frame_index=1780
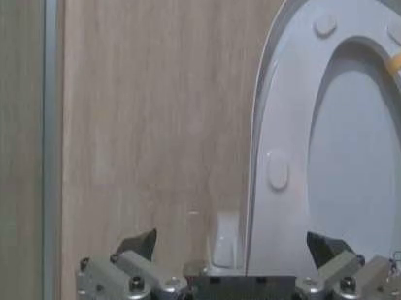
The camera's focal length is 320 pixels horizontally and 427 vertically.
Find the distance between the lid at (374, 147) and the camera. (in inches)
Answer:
20 inches
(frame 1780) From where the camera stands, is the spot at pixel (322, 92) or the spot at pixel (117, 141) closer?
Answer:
The spot at pixel (322, 92)
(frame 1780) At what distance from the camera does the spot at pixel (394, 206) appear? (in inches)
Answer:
20 inches
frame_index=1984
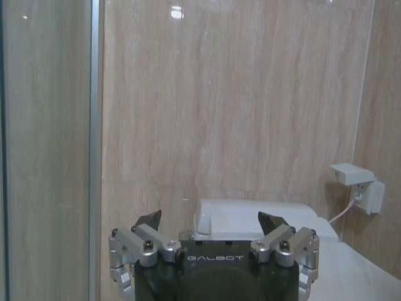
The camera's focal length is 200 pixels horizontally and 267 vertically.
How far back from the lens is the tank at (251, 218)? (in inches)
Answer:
24 inches
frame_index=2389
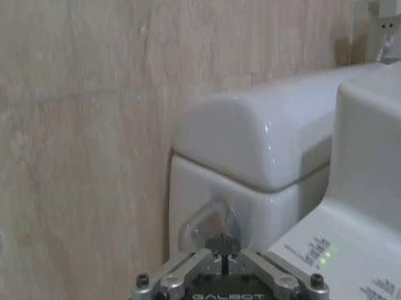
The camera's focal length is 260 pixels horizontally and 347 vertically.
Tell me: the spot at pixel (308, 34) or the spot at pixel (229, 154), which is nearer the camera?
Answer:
The spot at pixel (229, 154)
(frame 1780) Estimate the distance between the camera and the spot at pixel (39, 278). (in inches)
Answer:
29 inches
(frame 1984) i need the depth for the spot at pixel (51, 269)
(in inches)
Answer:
27 inches
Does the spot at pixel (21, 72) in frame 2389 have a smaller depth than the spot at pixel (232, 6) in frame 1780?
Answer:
Yes
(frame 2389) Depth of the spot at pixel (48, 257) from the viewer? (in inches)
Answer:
10 inches
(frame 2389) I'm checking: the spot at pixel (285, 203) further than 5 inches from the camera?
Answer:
Yes
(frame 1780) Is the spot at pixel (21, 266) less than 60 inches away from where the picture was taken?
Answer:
Yes
